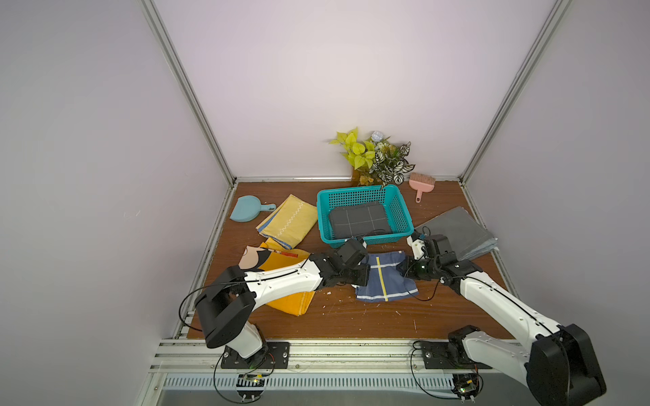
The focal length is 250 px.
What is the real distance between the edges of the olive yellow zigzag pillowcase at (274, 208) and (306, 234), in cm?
20.0
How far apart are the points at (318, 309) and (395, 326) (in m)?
0.260
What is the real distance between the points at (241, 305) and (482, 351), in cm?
55.9
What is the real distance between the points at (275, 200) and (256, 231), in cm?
17.7
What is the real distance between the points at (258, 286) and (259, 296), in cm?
2.1
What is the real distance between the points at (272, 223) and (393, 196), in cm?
53.8
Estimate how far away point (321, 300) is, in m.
0.859
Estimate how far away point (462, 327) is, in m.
0.697
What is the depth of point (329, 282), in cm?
59.5
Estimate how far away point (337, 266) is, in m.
0.646
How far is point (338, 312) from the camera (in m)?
0.834
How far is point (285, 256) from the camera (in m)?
0.938
